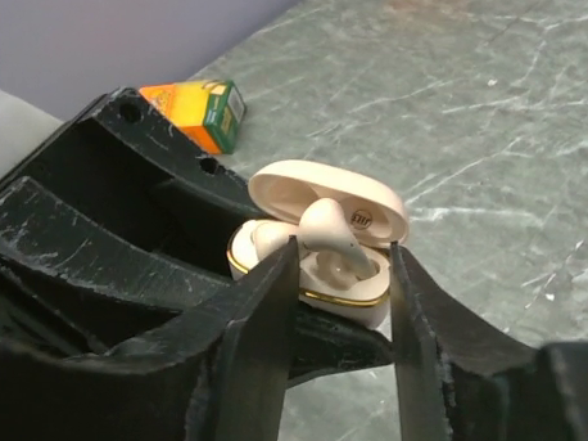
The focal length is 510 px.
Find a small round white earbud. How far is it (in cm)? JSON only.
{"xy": [268, 235], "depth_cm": 15.4}
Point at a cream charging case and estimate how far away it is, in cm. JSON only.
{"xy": [283, 188], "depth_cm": 16.2}
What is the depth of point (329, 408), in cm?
37.7
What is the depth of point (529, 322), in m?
0.39
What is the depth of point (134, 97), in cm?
17.5
